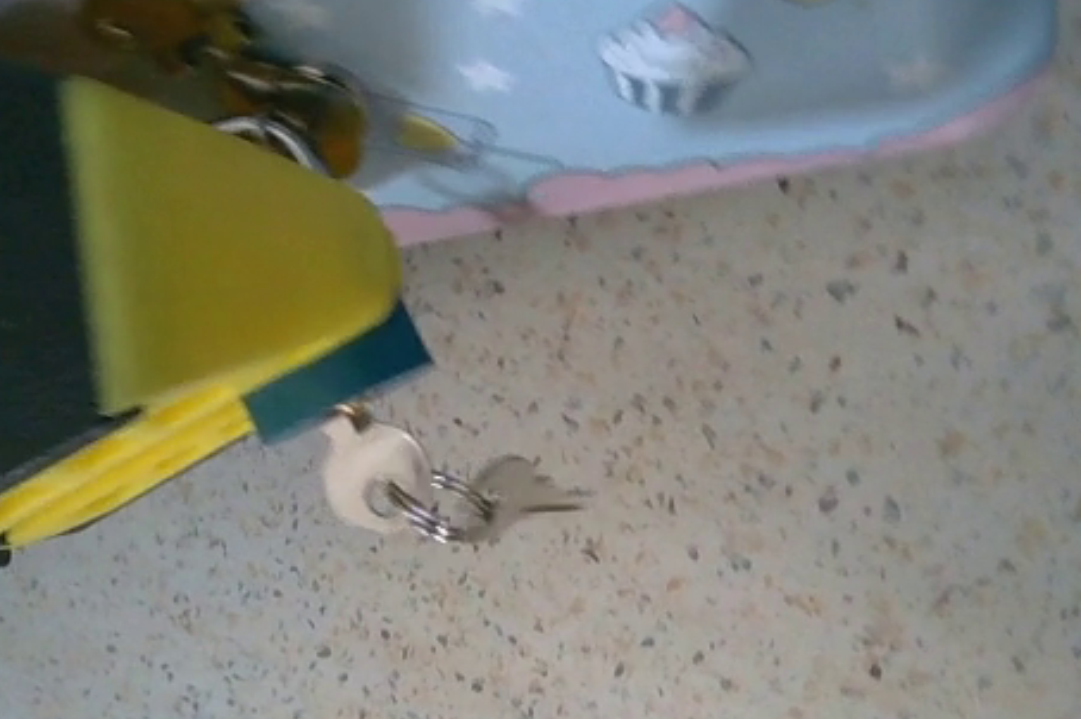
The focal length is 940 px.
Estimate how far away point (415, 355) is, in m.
0.116
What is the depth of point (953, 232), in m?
0.142
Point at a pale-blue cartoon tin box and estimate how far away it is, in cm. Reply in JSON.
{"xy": [627, 27], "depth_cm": 9.8}
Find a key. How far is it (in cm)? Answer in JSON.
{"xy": [515, 491], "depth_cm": 18.8}
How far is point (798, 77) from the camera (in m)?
0.099
